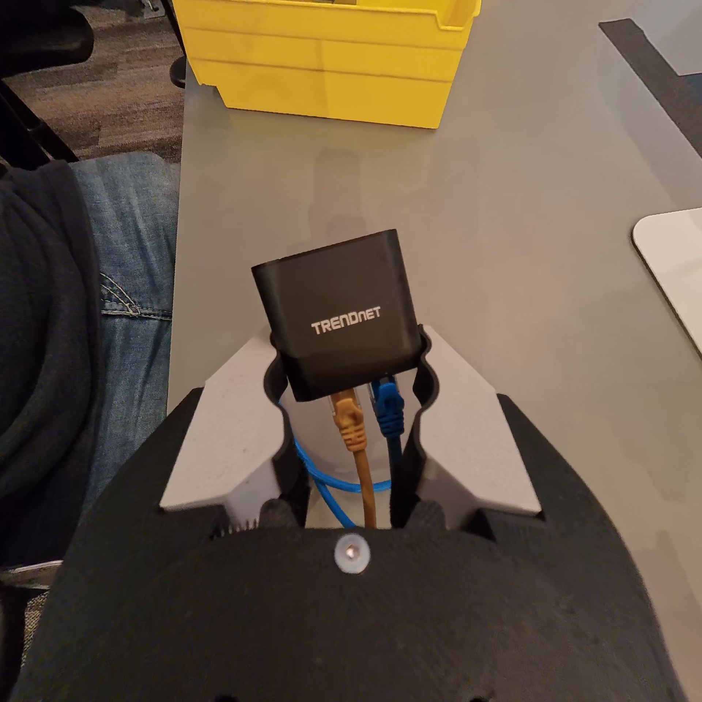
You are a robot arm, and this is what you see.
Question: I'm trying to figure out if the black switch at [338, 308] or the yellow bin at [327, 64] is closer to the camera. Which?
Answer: The black switch.

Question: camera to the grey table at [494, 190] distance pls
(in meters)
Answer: About 0.318m.

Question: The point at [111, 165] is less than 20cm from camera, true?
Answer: No.

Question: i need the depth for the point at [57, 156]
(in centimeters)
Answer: About 56.6cm.

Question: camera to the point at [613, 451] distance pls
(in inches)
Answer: About 8.9in.

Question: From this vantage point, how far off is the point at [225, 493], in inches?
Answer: About 2.4in.

